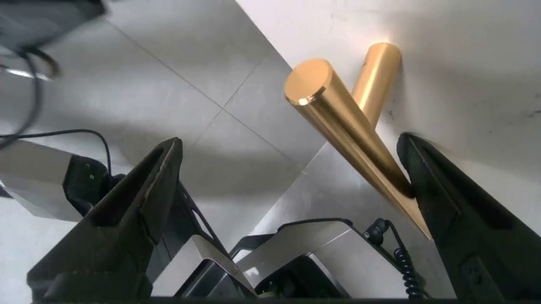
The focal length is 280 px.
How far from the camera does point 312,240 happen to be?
2.411 feet

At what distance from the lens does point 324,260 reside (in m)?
0.714

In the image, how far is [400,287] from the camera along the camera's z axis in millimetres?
642

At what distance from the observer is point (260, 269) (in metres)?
0.732

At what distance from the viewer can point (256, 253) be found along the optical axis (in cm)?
75.8

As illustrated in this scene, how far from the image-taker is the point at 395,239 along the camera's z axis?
699 millimetres

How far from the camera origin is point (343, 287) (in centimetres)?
68.4

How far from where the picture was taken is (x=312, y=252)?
72.6 cm

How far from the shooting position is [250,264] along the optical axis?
0.746m
